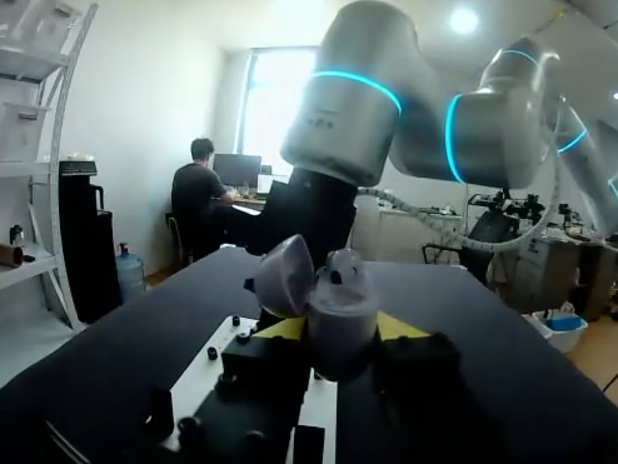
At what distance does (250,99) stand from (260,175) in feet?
3.146

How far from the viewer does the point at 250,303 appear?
0.417 metres

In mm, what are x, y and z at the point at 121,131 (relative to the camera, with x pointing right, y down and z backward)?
(-1421, -694, -1491)

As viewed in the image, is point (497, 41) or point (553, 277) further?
point (497, 41)

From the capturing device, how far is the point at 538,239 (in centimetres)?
117.5

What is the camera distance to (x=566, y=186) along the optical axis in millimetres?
1870

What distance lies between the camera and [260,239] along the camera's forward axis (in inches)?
9.06

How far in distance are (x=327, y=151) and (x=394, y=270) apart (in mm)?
493

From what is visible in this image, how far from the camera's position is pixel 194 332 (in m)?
0.314

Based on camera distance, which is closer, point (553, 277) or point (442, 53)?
point (553, 277)

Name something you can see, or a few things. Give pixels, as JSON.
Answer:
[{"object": "case", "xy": [340, 310]}]

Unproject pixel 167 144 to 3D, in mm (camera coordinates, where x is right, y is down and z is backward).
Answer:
(-1301, -751, -2034)

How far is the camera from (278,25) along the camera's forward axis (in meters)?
1.994

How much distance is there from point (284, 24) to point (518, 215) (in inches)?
104.44

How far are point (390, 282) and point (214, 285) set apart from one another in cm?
36.2

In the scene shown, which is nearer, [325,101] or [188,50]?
[325,101]

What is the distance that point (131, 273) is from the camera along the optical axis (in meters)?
1.435

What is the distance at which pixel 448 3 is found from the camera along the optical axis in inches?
50.64
